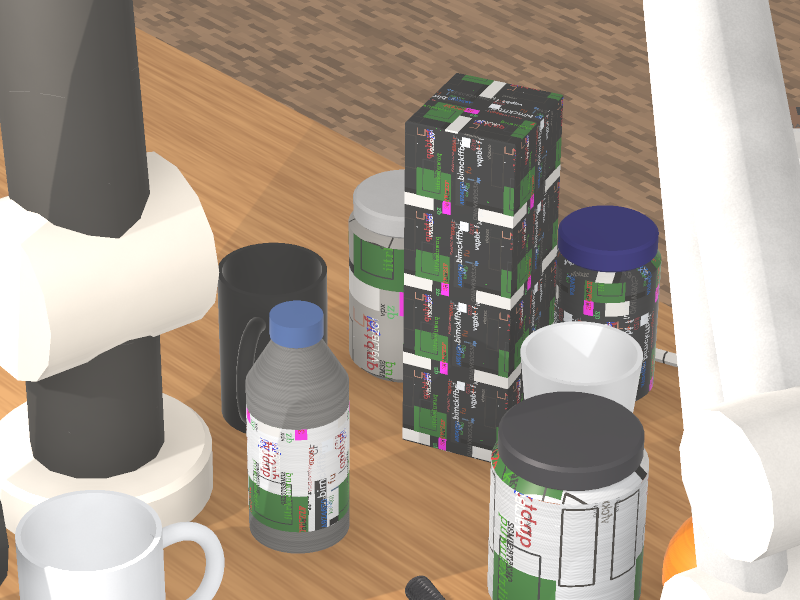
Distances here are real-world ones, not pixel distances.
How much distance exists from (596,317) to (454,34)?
2280 mm

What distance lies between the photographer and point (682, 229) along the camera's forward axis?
110.7 centimetres

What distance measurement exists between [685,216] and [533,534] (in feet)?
1.209

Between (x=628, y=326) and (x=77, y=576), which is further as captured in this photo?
(x=628, y=326)

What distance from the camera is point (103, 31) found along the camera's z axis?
55.55 inches

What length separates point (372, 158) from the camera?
6.410 ft

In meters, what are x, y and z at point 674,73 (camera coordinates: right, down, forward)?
(0.100, -0.082, 0.968)

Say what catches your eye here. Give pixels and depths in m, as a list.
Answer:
- jar (567, 500): 1.417 m
- bottle (298, 436): 1.490 m

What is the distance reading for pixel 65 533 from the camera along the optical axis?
4.700 feet

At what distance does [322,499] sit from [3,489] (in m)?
0.184

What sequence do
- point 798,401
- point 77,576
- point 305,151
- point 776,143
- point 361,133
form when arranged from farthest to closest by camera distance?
point 361,133 → point 305,151 → point 77,576 → point 776,143 → point 798,401

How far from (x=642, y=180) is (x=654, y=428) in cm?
186.0

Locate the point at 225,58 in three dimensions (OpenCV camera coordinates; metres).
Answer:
(-0.248, -0.343, 3.794)

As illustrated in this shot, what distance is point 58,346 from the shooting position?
1.453 metres

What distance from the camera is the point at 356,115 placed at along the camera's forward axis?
3.642 meters

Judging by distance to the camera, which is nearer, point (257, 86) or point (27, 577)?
point (27, 577)

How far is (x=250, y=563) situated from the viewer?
1.523 meters

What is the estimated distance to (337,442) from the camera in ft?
4.940
